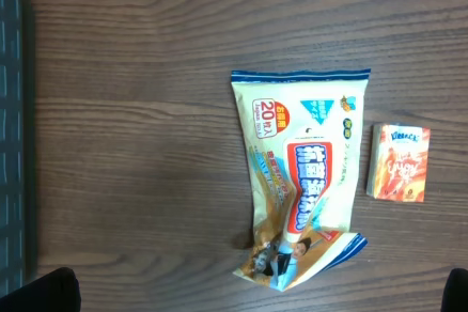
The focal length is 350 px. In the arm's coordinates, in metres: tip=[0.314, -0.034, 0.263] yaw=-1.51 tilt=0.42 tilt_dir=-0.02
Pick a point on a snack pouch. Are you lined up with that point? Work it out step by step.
Snack pouch: at (299, 106)
Spot straight below the gripper: (243, 188)
Error right in the image ~ 0.052 m
Error up in the image ~ 0.081 m
Image right, in the arm's axes = (cos(yaw), sin(yaw)) = (cos(-1.51), sin(-1.51)) = (0.061, -0.998)
Image up, in the arm's axes = (-sin(yaw), cos(yaw)) = (0.998, 0.061)
Move = error right * image right + error up * image up = 0.052 * (0.061, -0.998) + 0.081 * (0.998, 0.061) = (0.084, -0.047) m
Target = tip + move = (0.314, -0.034) + (0.084, -0.047) = (0.398, -0.081) m
Distance to move = sqrt(0.084**2 + (-0.047)**2) = 0.096 m
Lined up (within 0.02 m)? 0.096 >= 0.02, so no
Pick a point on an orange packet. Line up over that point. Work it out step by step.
Orange packet: at (396, 178)
Spot straight below the gripper: (243, 188)
Error right in the image ~ 0.149 m
Error up in the image ~ 0.013 m
Image right, in the arm's axes = (cos(yaw), sin(yaw)) = (cos(-1.51), sin(-1.51)) = (0.061, -0.998)
Image up, in the arm's axes = (-sin(yaw), cos(yaw)) = (0.998, 0.061)
Move = error right * image right + error up * image up = 0.149 * (0.061, -0.998) + 0.013 * (0.998, 0.061) = (0.022, -0.148) m
Target = tip + move = (0.314, -0.034) + (0.022, -0.148) = (0.336, -0.182) m
Distance to move = sqrt(0.022**2 + (-0.148)**2) = 0.150 m
Lined up before moving (within 0.02 m)? 0.150 >= 0.02, so no
